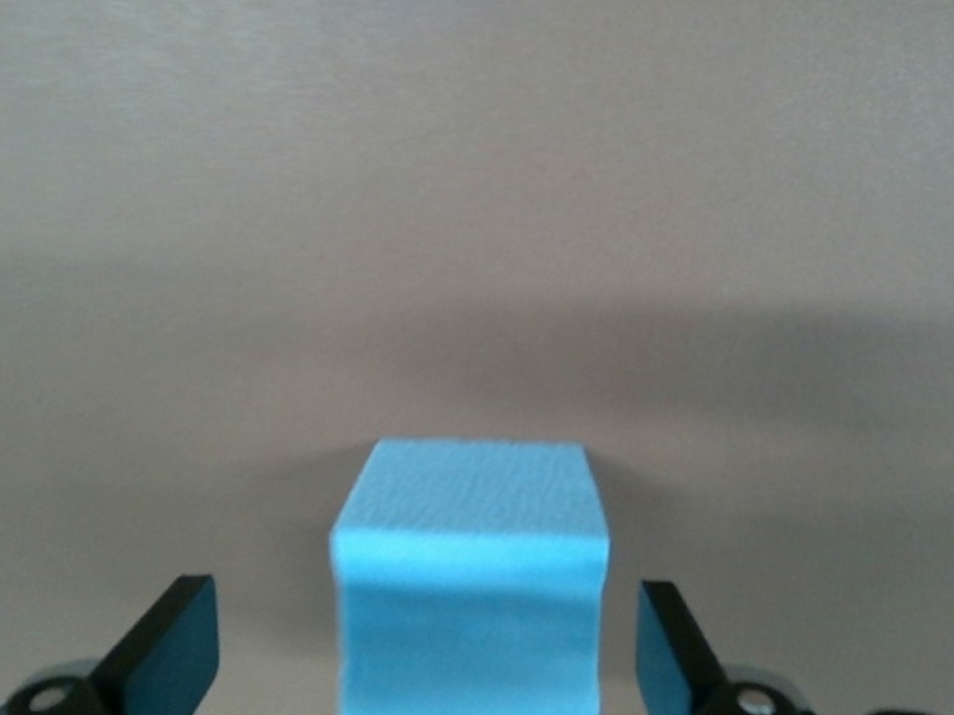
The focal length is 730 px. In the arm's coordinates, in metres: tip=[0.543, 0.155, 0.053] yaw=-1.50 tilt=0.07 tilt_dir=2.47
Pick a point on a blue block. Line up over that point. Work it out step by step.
Blue block: pixel (468, 616)
Spot straight below the gripper: (434, 597)
Error right in the picture: about 0.009 m
Error up in the picture: about 0.002 m
Picture right, in the arm's axes = (cos(yaw), sin(yaw)) = (cos(-1.50), sin(-1.50)) = (0.071, -0.997)
Picture up, in the arm's axes = (-sin(yaw), cos(yaw)) = (0.997, 0.071)
Move = error right * picture right + error up * picture up = 0.009 * (0.071, -0.997) + 0.002 * (0.997, 0.071) = (0.003, -0.009) m
New position = tip + move = (0.543, 0.155) + (0.003, -0.009) = (0.546, 0.146) m
Distance to move = sqrt(0.003^2 + (-0.009)^2) = 0.009 m
Lined up before moving (within 0.02 m)? 0.009 < 0.02, so yes
